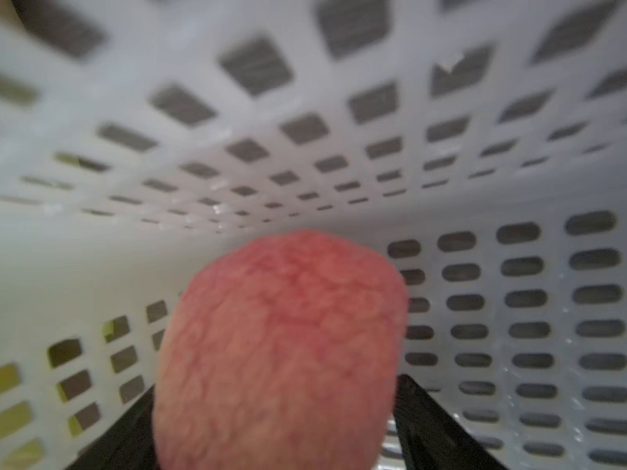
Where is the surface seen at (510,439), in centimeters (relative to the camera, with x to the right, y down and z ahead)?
(7.1, 7.0, 10.2)

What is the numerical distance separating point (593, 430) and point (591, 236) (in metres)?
0.061

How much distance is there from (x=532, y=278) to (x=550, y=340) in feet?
0.069

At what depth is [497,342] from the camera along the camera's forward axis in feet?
0.323

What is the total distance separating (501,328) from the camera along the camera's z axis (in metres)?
0.097

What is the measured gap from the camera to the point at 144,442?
67 millimetres

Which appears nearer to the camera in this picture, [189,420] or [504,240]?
[189,420]

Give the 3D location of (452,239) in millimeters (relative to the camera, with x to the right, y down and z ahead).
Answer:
(48, 1, 97)

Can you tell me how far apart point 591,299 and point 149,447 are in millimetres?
136

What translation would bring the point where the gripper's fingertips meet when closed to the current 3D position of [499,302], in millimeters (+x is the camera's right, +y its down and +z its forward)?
(71, -30, 2)

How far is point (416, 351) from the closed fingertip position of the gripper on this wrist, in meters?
0.050

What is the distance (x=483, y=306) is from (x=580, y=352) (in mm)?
29

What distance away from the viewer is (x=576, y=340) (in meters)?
0.091

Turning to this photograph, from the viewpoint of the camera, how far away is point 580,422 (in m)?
0.094

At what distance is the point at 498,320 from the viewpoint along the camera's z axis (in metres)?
0.097

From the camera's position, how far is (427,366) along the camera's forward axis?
10.7cm

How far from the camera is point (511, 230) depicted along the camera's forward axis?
0.300 ft

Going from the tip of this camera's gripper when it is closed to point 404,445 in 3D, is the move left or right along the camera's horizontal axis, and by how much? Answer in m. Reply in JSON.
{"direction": "right", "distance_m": 0.036}

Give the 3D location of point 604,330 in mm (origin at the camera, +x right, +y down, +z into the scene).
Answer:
(90, 28, 89)

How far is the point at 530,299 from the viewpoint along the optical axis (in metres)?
0.094

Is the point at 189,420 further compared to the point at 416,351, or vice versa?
the point at 416,351

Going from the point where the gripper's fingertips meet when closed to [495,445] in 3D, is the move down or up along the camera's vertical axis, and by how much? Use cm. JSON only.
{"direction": "down", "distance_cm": 2.2}

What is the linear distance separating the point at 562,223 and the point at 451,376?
6.1cm

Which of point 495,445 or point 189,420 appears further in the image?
point 495,445

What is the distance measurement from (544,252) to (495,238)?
0.044ft
